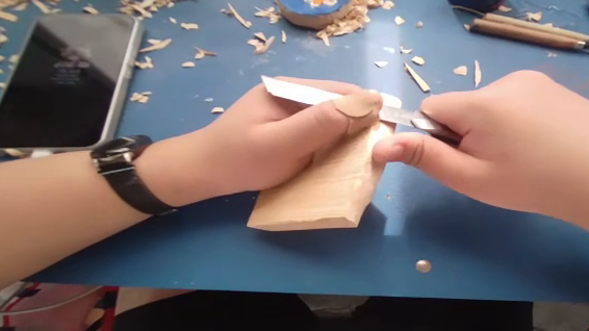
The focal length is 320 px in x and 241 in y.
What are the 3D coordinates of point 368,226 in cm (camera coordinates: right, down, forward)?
(5.0, 5.6, 21.6)

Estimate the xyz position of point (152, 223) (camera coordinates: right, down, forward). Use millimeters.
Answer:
(-87, 50, 233)

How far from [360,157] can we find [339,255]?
10.2 centimetres

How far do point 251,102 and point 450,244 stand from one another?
172mm

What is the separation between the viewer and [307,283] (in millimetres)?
210

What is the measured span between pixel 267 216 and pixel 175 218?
0.226 feet

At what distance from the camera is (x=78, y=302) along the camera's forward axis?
1.13m

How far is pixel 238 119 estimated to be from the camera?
18.3 centimetres

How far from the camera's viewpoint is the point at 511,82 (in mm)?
135

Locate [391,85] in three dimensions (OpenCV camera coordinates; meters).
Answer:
(0.083, -0.091, 0.271)

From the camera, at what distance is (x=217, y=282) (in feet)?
0.72

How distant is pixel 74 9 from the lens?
0.36 metres

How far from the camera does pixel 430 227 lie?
0.684 ft

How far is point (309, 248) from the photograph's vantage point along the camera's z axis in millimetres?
215

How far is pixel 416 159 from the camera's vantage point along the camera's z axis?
154mm
